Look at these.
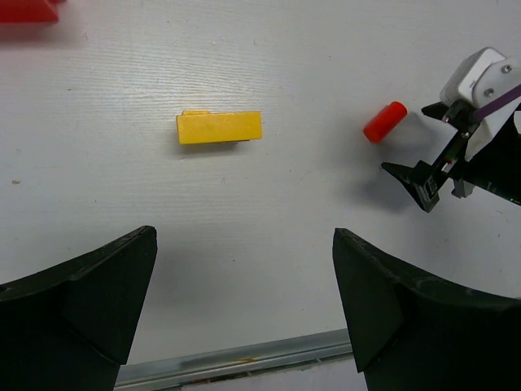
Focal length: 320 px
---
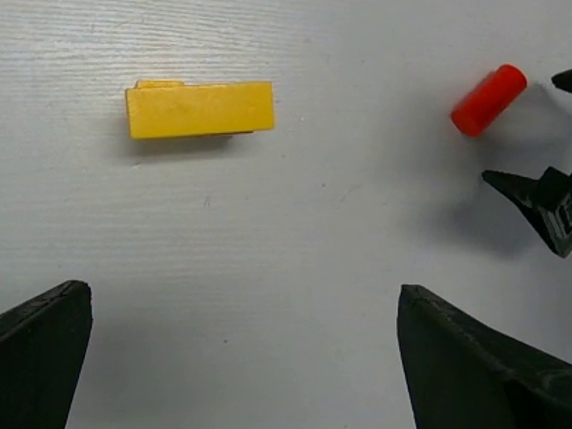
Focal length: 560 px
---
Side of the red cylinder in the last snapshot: right.
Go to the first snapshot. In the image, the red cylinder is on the right.
